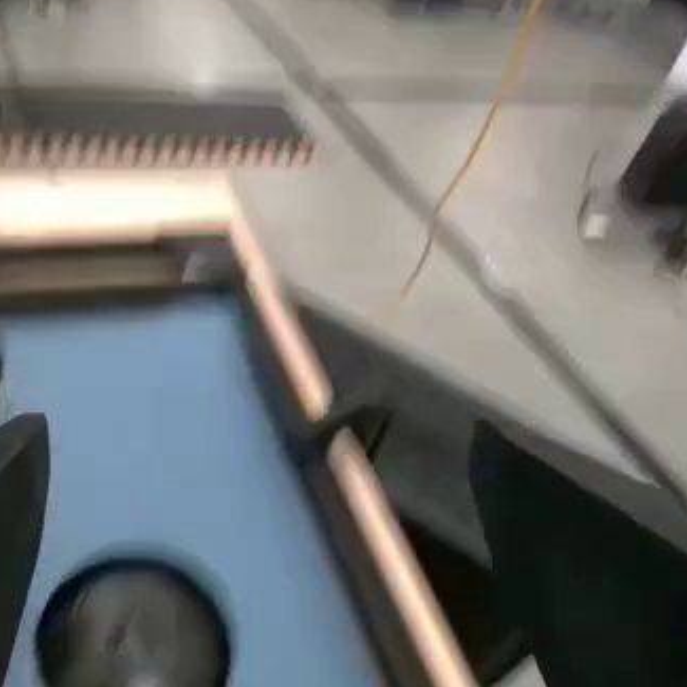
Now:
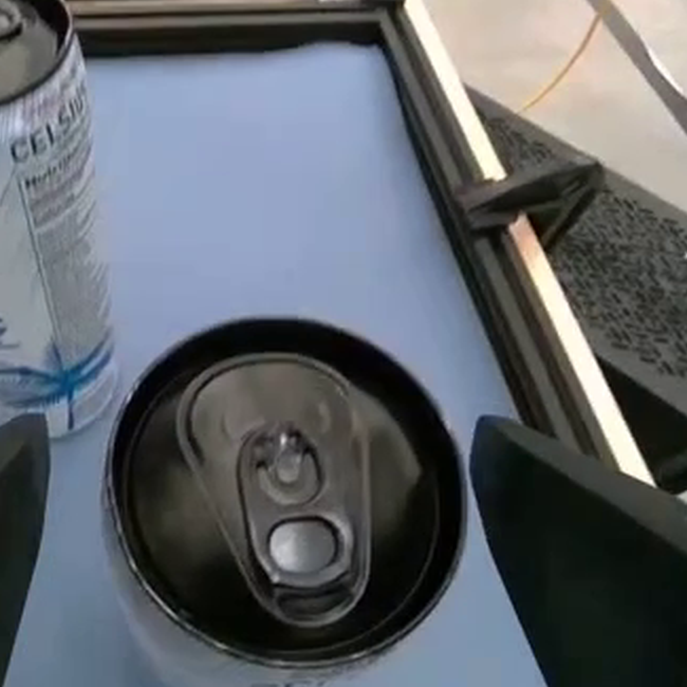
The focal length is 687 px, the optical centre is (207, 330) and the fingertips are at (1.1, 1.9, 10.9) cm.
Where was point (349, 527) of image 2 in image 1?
out of view
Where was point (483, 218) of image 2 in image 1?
[312, 446]
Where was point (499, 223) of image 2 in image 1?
[325, 448]
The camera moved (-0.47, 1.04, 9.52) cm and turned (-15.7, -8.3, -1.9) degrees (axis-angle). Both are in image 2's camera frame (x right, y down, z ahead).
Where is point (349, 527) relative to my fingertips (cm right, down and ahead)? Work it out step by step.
In image 1: out of view, so can't triangulate
Depth by eye ~ 10.3 cm
Right of the camera = (x - centre x) * depth / focal length = (349 - 207) * 10.3 / 687 = 2.1 cm
Down from the camera = (y - centre y) * depth / focal length = (527 - 330) * 10.3 / 687 = 3.0 cm
From the fingertips = (right, down, depth) - fingertips = (2.1, 3.0, 10.3) - (1.1, 1.9, 10.9) = (1.0, 1.1, -0.6) cm
Is that point where the fingertips would close? yes
